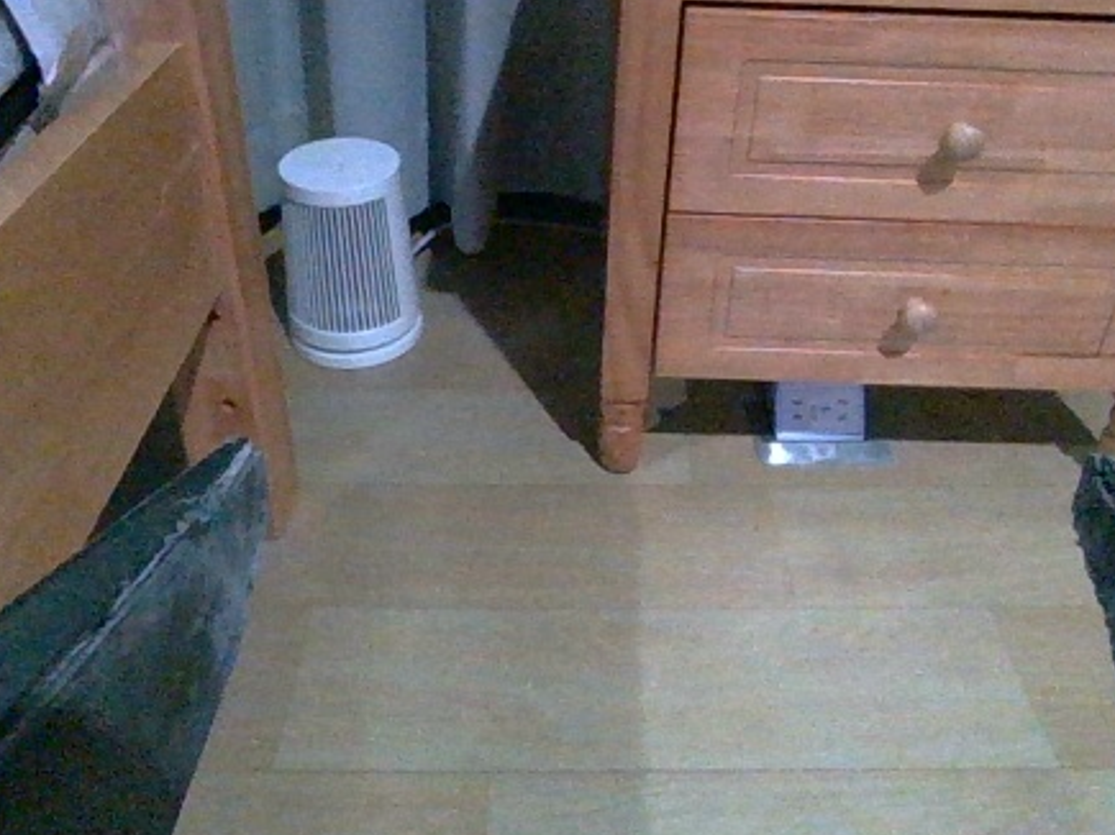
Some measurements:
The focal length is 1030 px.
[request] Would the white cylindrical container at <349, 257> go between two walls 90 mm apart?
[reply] no
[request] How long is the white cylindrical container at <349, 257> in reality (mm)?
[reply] ~218 mm
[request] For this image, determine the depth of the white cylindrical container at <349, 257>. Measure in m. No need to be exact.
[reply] ~0.94 m
